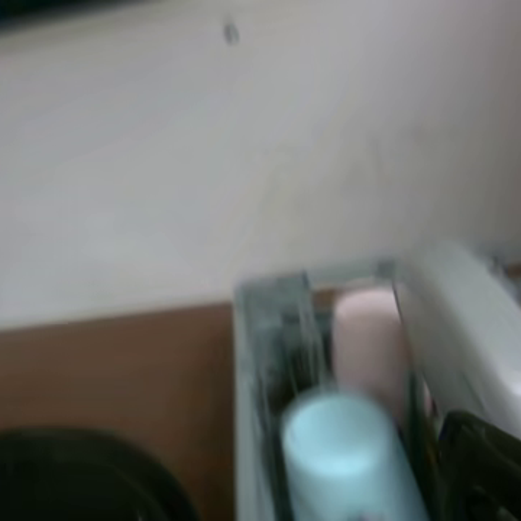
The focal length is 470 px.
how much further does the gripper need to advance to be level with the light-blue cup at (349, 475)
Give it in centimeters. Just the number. 8.3
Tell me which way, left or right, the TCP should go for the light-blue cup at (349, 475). right
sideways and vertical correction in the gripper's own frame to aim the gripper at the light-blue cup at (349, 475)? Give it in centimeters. right 6.7, then down 10.9
